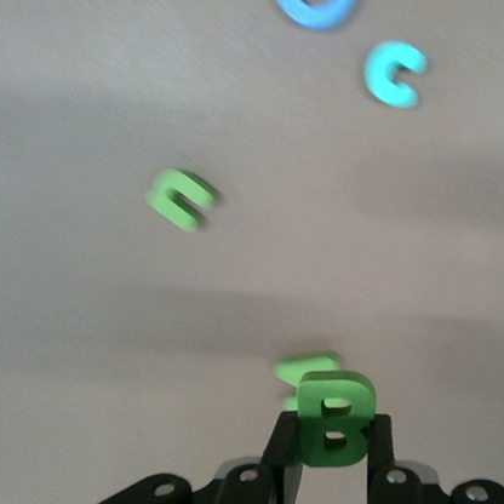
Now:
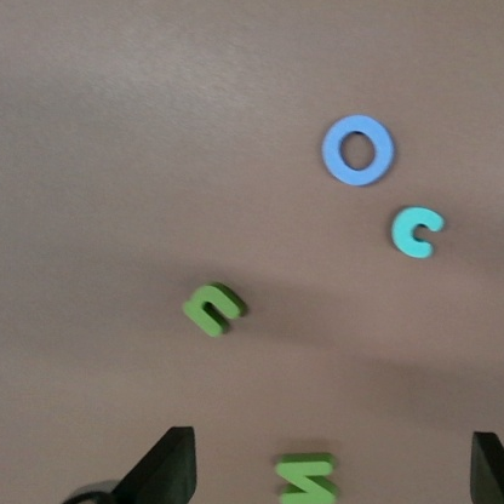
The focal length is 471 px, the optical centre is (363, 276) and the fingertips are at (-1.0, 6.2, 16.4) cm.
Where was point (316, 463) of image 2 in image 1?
[318, 360]
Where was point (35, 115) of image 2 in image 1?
out of view
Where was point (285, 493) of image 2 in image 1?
[288, 397]
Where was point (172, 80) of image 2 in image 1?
out of view
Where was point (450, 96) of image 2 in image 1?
out of view
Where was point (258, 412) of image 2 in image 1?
[249, 313]
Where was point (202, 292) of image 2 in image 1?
[164, 177]
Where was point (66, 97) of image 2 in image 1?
out of view
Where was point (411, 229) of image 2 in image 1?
[388, 71]
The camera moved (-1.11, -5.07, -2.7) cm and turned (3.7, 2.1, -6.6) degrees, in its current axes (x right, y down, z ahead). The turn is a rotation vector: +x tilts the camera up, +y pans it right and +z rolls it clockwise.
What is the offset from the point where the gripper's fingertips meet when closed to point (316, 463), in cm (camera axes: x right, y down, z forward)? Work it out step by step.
In image 1: (318, 360)
Lens distortion: small
With the camera's turn undone = (318, 360) rotated by (-3.7, -2.1, 6.6) degrees = (289, 385)
Disparity in y = 385 - 463 = -78 px
Pixels from centre = 385 - 276 = 109 px
Depth = (focal length · move down - pixels from centre · move ahead) / disparity = (471 · (-5.07) - 109 · (-2.7)) / (-78) = (-2387.97 - (-294.3)) / (-78) = -2093.67 / (-78) = 26.8 cm
Right of the camera = (x - centre x) · depth / focal length = (316 - 363) · 26.8 / 471 = -2.7 cm
Down from the camera = (y - centre y) · depth / focal length = (463 - 276) · 26.8 / 471 = 10.6 cm
Offset = (right, down, depth) - fingertips = (-2.7, 10.6, 26.8) - (-1.0, 6.2, 16.4) = (-1.7, 4.4, 10.4) cm
If I closed now, would that point be between the fingertips? no
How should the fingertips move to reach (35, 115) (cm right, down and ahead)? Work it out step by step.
In image 1: out of view, so can't triangulate
Estimated depth ≈ 23.2 cm
Right of the camera ≈ -16.3 cm
Down from the camera ≈ -8.0 cm
Offset = (right, down, depth) - fingertips = (-16.3, -8.0, 23.2) - (-1.0, 6.2, 16.4) = (-15.3, -14.2, 6.8) cm
If I closed now, would that point be between the fingertips? no
